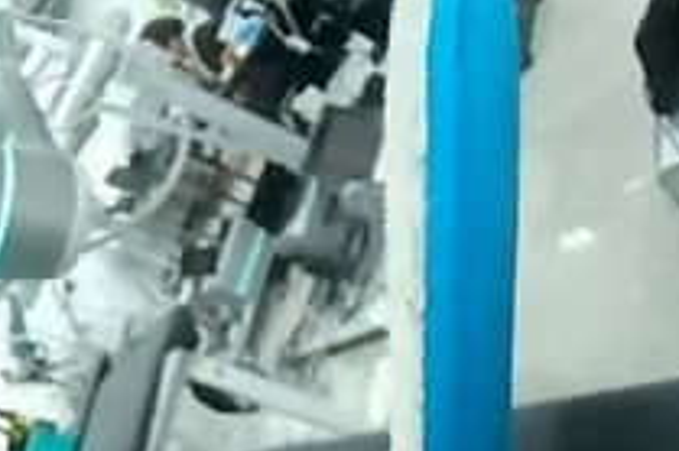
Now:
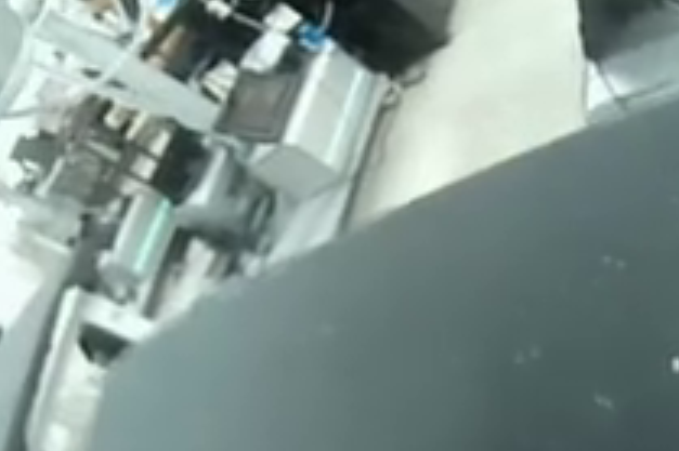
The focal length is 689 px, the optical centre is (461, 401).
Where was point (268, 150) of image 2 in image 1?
[357, 187]
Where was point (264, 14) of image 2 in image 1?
[344, 40]
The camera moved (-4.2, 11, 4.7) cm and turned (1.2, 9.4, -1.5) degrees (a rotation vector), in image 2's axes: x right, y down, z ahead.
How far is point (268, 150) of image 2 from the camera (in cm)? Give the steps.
Match in image 1: (357, 187)
Lens distortion: too large to triangulate
Depth: about 173.1 cm
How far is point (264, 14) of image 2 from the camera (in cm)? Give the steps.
Match in image 1: (344, 40)
Lens distortion: too large to triangulate
Depth: about 209.3 cm
